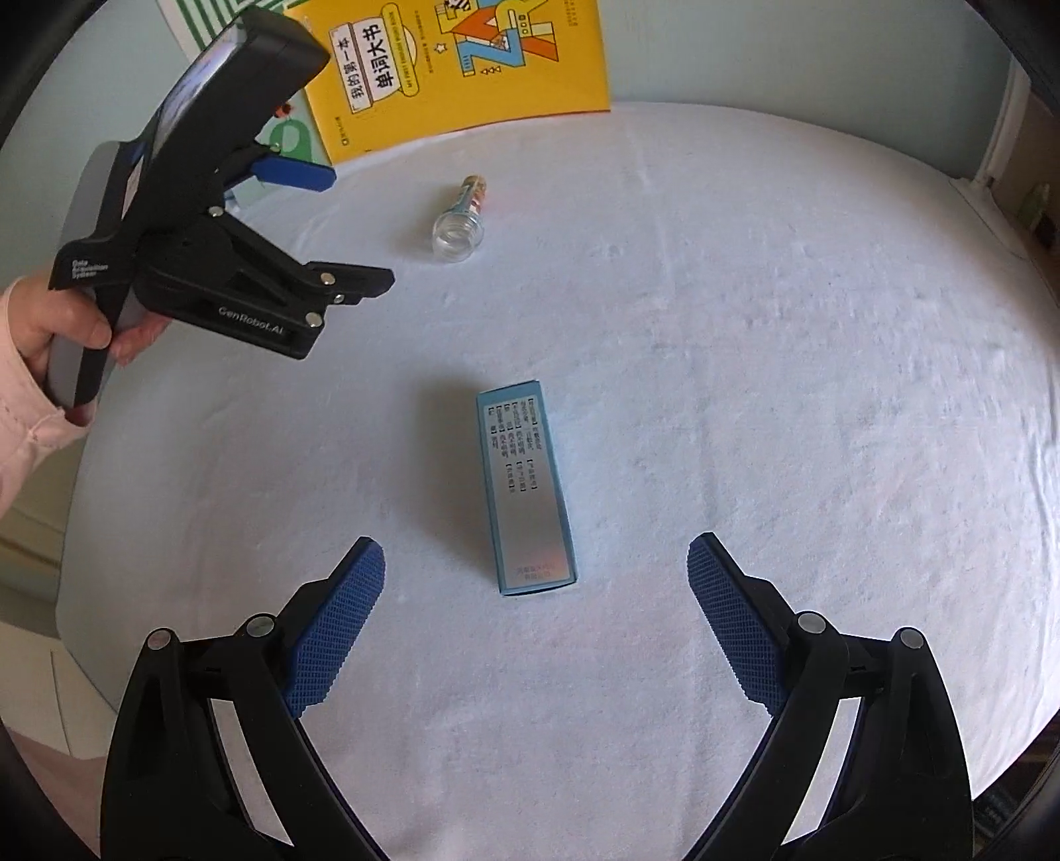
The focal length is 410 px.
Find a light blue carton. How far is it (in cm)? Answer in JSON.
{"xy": [527, 487], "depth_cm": 13.4}
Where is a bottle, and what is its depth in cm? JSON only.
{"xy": [462, 222], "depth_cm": 21.4}
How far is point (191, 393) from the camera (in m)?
0.24
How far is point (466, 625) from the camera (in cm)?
14.5
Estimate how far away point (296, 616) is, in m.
0.07
